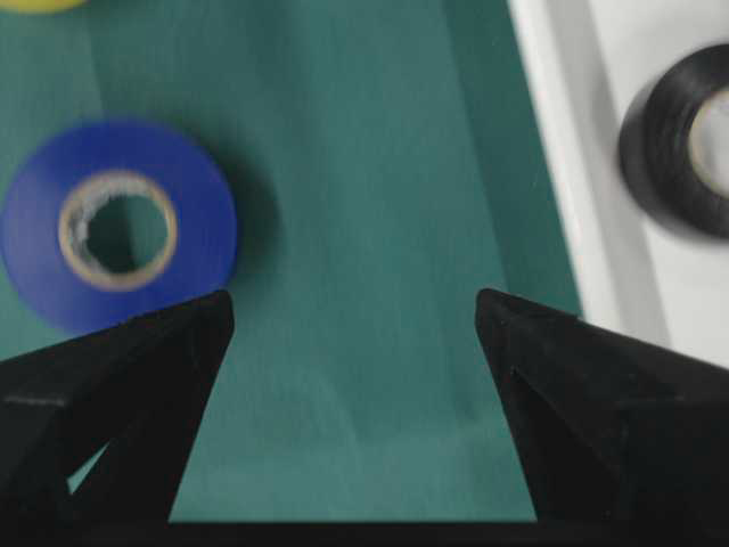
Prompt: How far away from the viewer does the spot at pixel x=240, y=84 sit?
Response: 26.1 centimeters.

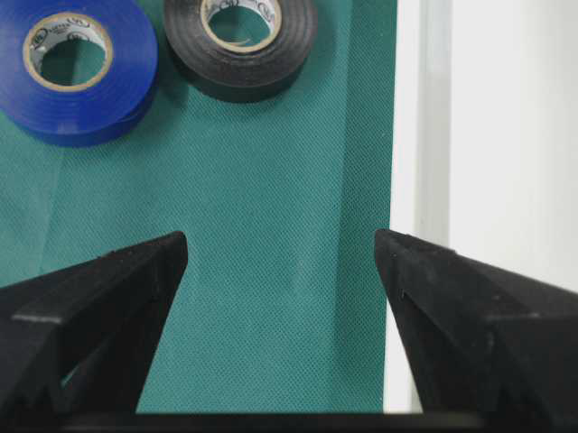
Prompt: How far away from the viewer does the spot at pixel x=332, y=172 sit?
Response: 27.3 centimeters.

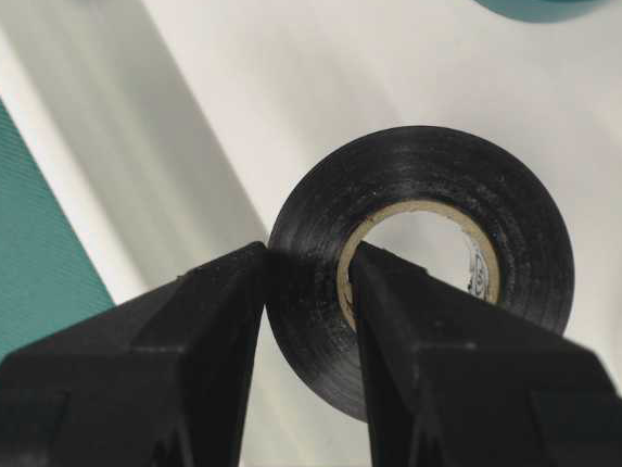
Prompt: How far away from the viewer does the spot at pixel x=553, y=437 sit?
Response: 7.7 centimeters.

